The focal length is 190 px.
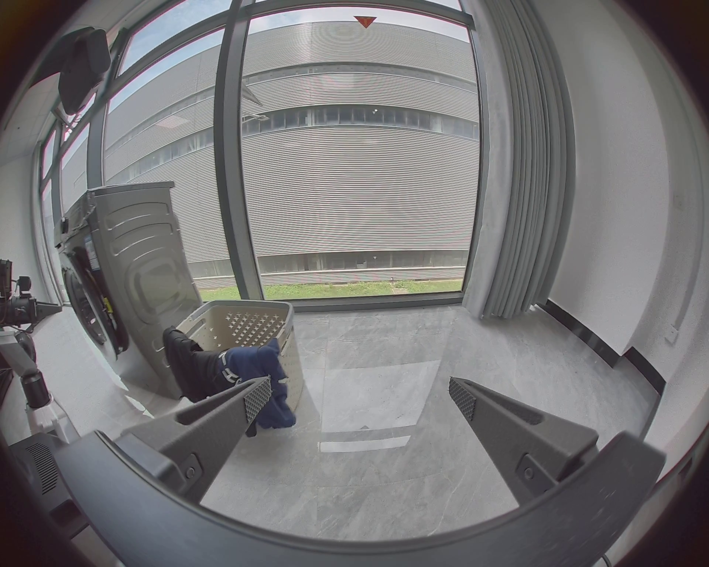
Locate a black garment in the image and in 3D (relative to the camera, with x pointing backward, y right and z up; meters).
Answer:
(188, 366), at (-0.411, -0.470, -0.235)

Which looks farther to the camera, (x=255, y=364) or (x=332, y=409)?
(x=332, y=409)

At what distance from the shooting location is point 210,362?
1.320 ft

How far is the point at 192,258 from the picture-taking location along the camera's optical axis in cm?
106.3

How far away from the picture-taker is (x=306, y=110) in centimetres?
78.3

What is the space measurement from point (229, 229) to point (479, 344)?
1438mm

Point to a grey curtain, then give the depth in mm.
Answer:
(518, 193), 742 mm

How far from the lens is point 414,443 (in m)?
0.483

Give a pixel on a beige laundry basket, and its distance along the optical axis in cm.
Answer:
[235, 326], 67.6 cm

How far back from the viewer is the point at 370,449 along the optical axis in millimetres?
478

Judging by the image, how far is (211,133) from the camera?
74.0cm

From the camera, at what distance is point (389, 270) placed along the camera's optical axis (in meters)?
1.222

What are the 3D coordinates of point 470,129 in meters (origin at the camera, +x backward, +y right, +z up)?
(-0.858, 0.703, 0.934)

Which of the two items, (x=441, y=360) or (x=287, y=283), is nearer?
(x=441, y=360)

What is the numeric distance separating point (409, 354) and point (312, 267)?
75.0 cm

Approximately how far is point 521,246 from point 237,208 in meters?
1.577

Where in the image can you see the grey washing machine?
[126,259]

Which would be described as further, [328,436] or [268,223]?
[268,223]

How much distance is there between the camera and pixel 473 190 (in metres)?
1.026

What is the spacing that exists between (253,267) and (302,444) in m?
0.995

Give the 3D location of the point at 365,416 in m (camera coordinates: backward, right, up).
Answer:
(-0.587, 0.036, -0.464)

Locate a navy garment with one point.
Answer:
(259, 368)
